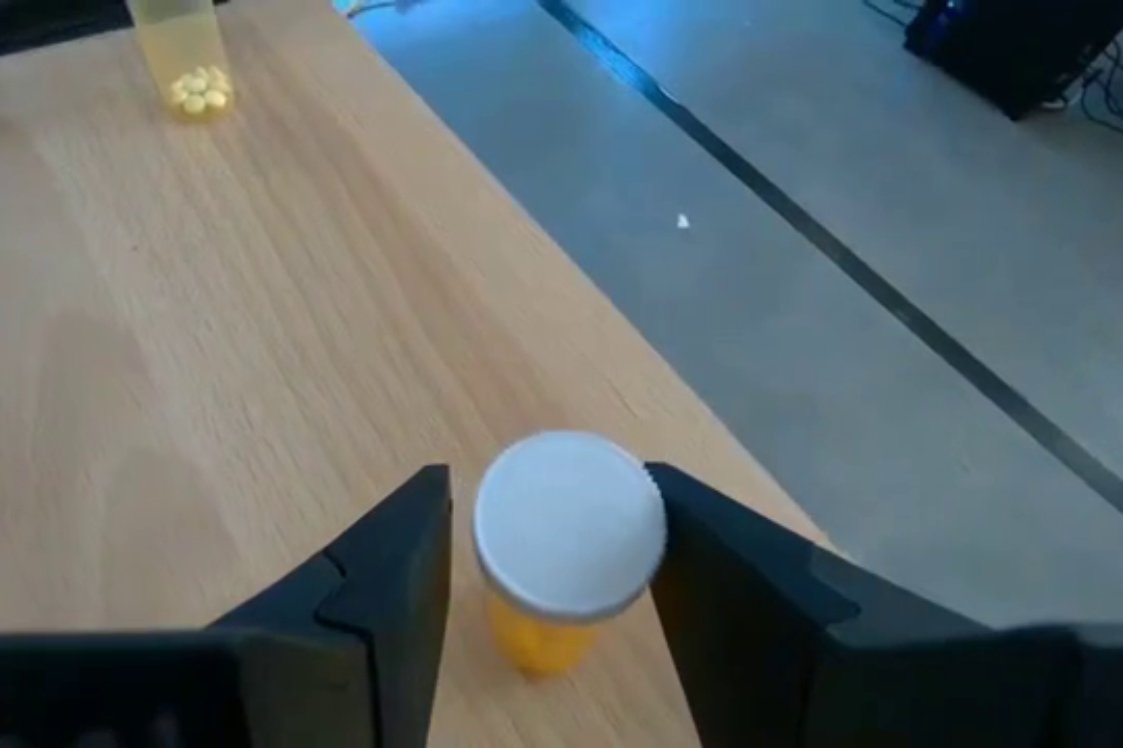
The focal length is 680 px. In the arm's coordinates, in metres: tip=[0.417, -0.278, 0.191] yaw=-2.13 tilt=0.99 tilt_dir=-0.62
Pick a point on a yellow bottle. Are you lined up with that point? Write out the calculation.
Yellow bottle: at (566, 545)
Where the gripper would land if it went straight down: (557, 488)
Gap right in the image ≈ -0.002 m
Gap up in the image ≈ -0.015 m
Image right, in the arm's axes = (cos(yaw), sin(yaw)) = (cos(-2.13), sin(-2.13)) = (-0.531, -0.848)
Image up, in the arm's axes = (-sin(yaw), cos(yaw)) = (0.848, -0.531)
Move = gap right · image right + gap up · image up = -0.002 · (-0.531, -0.848) + (-0.015) · (0.848, -0.531) = (-0.012, 0.010) m
Target = tip + move = (0.417, -0.278) + (-0.012, 0.010) = (0.405, -0.268) m
Length of the move = √((-0.012)² + 0.010²) = 0.016 m
Lined up (within 0.02 m)? 0.016 < 0.02, so yes
